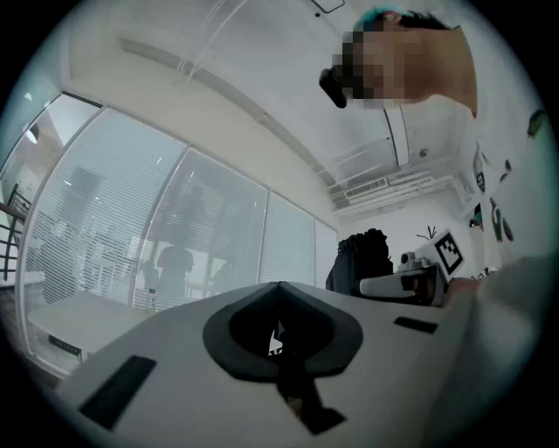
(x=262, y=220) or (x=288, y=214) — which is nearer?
(x=262, y=220)

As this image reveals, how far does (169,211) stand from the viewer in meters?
0.898

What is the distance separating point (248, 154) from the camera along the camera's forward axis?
1653 millimetres

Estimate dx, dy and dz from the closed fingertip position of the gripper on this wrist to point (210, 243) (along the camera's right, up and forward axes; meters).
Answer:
(-0.628, -0.136, 0.983)

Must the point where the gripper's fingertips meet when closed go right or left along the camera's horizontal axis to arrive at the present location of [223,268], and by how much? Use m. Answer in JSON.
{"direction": "left", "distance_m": 0.524}

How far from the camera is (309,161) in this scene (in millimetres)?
2676

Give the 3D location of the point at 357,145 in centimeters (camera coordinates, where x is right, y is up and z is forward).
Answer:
(148.1, 145.7, 207.1)

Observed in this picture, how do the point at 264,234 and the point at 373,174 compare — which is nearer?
the point at 264,234

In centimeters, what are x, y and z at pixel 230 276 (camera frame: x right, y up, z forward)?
(-46.2, -50.3, 114.6)

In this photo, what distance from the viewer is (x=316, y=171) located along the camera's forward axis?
114.37 inches

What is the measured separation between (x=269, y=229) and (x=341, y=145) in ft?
6.853

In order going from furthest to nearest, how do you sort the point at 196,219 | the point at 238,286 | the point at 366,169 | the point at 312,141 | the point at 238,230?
1. the point at 366,169
2. the point at 312,141
3. the point at 238,230
4. the point at 238,286
5. the point at 196,219

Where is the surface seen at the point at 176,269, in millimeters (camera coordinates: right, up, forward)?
(-802, -371, 846)

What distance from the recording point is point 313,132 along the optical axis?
2.012 metres

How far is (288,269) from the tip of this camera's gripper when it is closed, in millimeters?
1665

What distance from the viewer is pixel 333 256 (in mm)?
2680

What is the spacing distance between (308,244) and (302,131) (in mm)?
1958

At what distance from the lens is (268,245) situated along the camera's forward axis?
1540 millimetres

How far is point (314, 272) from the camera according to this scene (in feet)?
6.769

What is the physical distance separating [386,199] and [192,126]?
3.644m

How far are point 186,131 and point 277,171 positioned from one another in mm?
1348

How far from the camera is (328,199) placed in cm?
323.3

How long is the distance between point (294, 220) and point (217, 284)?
137.2cm

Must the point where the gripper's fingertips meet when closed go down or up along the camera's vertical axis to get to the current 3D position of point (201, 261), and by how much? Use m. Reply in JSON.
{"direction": "down", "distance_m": 0.275}

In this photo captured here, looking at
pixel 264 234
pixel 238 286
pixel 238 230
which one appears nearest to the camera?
pixel 238 286

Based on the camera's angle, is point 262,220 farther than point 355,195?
No

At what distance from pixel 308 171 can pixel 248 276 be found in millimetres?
2458
